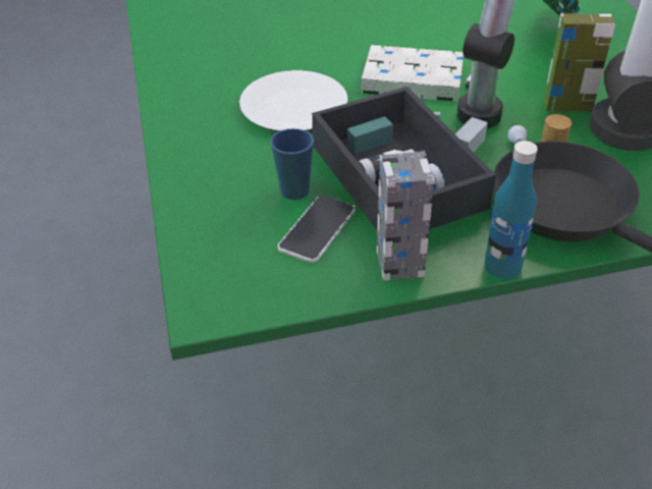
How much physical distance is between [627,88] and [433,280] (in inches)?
20.25

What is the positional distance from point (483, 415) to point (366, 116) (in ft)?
2.61

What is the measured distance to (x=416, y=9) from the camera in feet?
6.16

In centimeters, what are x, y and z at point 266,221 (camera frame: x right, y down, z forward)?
(-10.1, -3.9, 133.9)

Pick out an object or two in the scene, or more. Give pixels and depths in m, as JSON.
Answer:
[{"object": "cup", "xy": [292, 163], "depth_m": 1.313}, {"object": "box", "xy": [403, 214], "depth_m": 1.142}, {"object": "bulb", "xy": [517, 134], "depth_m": 1.460}]

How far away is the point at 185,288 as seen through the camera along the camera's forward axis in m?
1.23

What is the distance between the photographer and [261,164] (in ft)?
4.77

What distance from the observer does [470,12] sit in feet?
6.11

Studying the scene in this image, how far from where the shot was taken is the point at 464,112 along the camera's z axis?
1510 mm

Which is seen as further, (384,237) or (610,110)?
(610,110)

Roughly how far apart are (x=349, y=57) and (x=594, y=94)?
521 millimetres

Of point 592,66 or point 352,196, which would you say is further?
point 592,66

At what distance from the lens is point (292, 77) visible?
1643 mm

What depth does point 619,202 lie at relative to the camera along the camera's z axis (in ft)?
4.40

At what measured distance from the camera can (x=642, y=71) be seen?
1.38 m

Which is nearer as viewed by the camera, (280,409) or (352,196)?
(352,196)

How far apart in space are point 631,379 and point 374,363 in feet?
2.05

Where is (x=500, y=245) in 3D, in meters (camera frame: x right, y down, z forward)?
(0.264, 0.001, 1.189)
